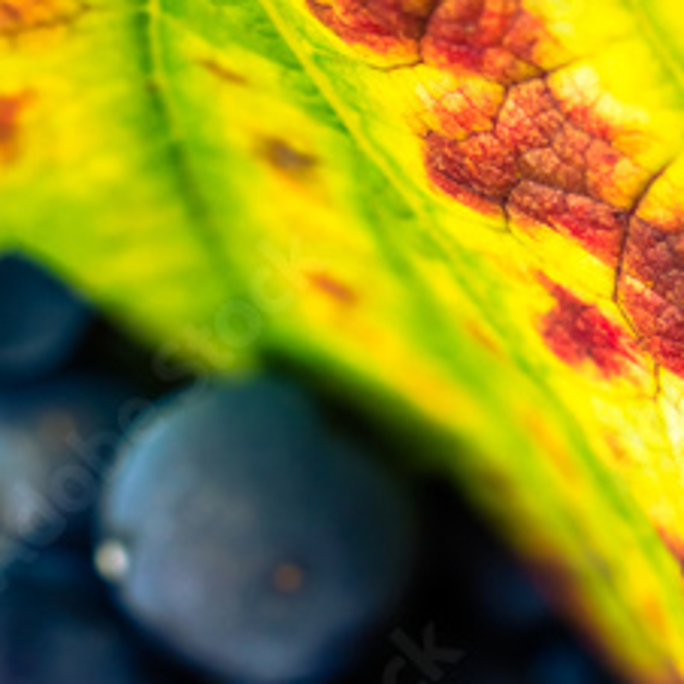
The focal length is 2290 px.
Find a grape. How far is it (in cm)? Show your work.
Pixel: (255, 534)
Edge pixels: (131, 440), (379, 624)
Size in the image = √((379 - 131)² + (624 - 440)²) = 309 px
Real size ≈ 1.4 cm
Depth = focal length · real size / size in the image = 2290 · 1.4 / 309 = 10.4 cm
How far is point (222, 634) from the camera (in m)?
0.103
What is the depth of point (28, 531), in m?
0.114
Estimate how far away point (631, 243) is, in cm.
7.1
